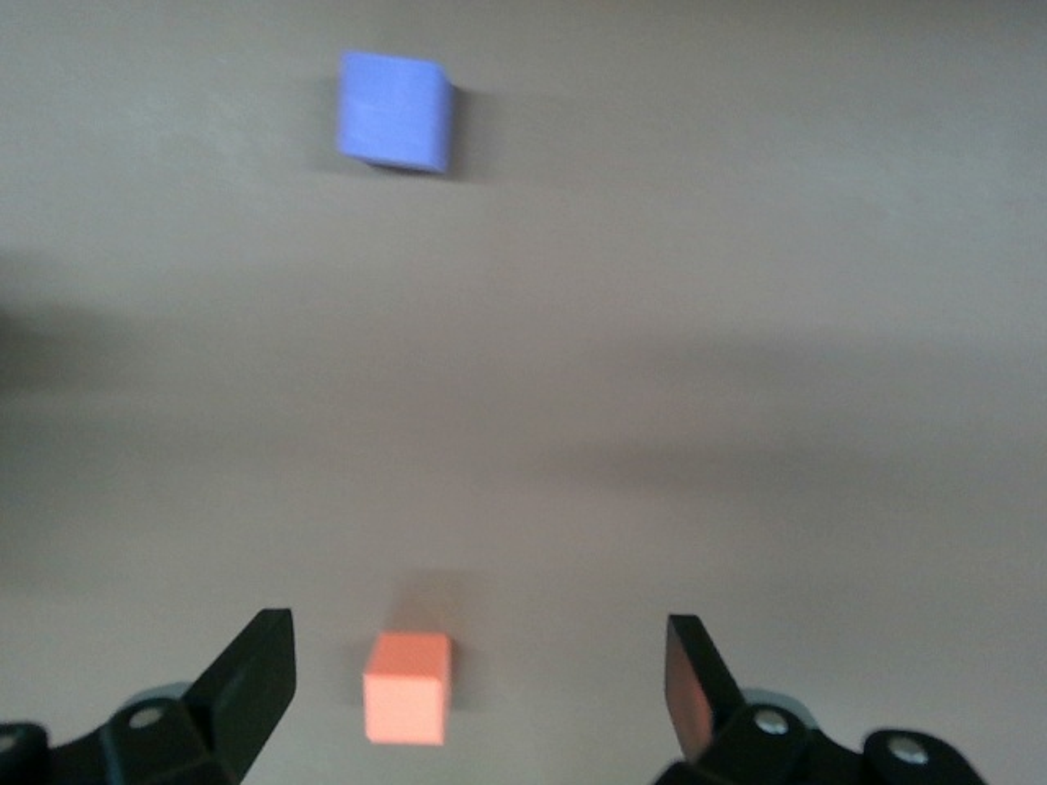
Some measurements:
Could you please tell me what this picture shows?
A blue block and an orange block sit apart on a plain grey surface, with the two black fingers of an open gripper at the bottom edge.

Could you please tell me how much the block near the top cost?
I'm sorry, but I can't tell its price from a photo.

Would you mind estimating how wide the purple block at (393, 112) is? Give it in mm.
Just about 71 millimetres.

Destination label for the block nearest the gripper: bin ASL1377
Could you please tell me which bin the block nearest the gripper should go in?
Bin ASL1377.

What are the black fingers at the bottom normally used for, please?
Gripping and picking up objects.

